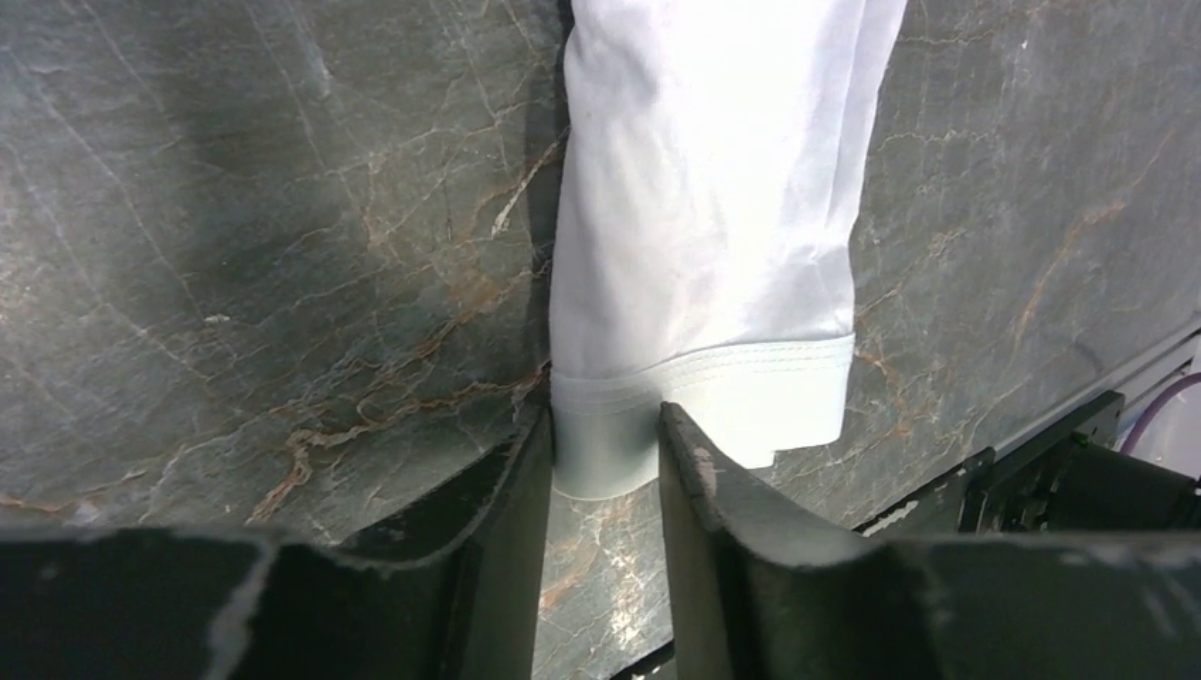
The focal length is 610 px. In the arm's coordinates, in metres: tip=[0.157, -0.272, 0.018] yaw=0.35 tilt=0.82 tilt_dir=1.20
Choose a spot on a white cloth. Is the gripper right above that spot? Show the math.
White cloth: at (723, 88)
Where the gripper would land: (602, 418)
Error right in the image ≈ 0.025 m
Error up in the image ≈ 0.074 m
Image right, in the arm's axes = (cos(yaw), sin(yaw)) = (cos(0.35), sin(0.35)) = (0.939, 0.343)
Image up, in the arm's axes = (-sin(yaw), cos(yaw)) = (-0.343, 0.939)
Move = error right × image right + error up × image up = 0.025 × (0.939, 0.343) + 0.074 × (-0.343, 0.939) = (-0.002, 0.078) m
New position = tip + move = (0.157, -0.272) + (-0.002, 0.078) = (0.155, -0.194) m
Distance to move = √((-0.002)² + 0.078²) = 0.078 m
Lined up (within 0.02 m)? 0.078 ≥ 0.02, so no
